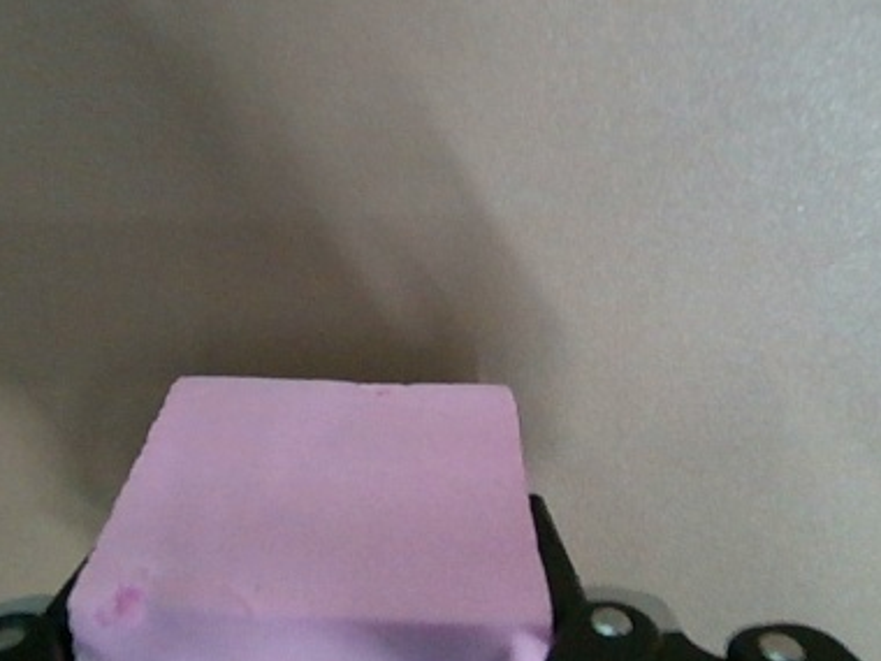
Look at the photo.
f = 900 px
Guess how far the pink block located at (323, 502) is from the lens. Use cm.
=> 13.6 cm.
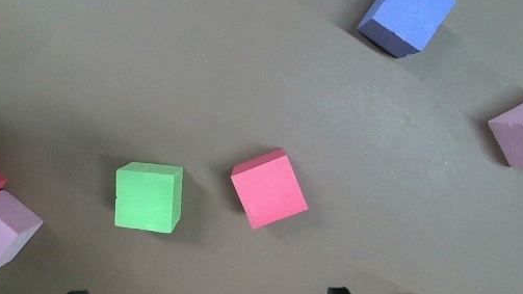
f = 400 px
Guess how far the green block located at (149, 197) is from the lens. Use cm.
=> 40.3 cm.
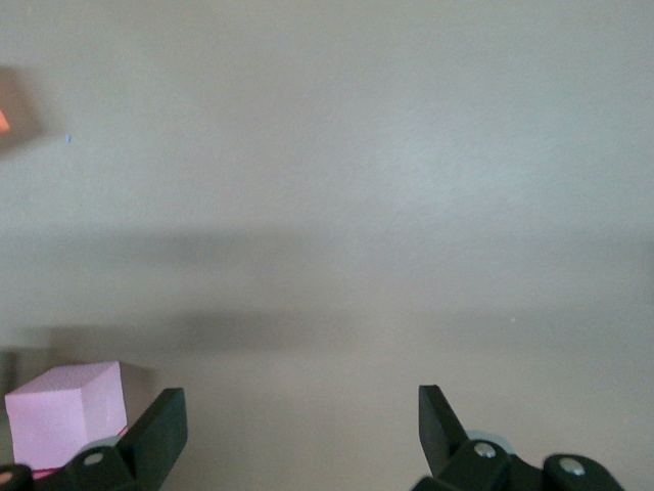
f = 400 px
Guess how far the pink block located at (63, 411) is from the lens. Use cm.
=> 30.5 cm.
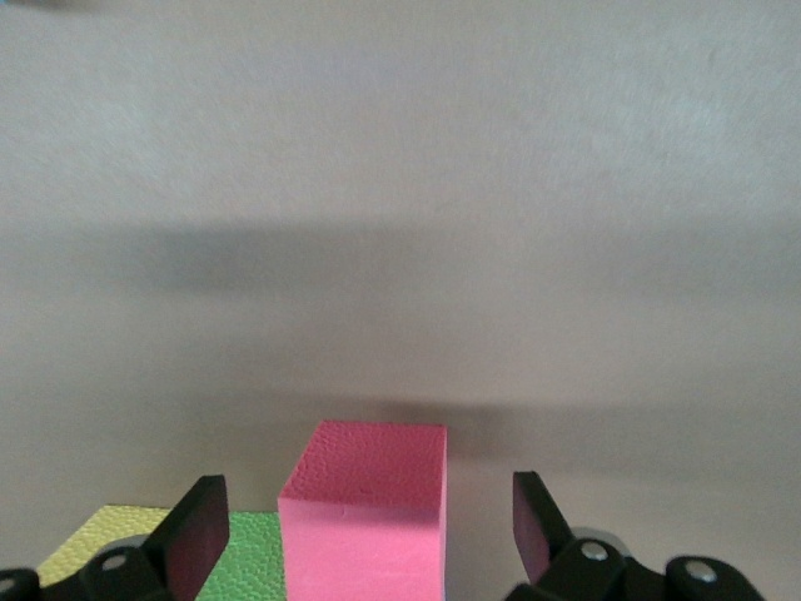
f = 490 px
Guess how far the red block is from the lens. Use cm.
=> 18.0 cm.
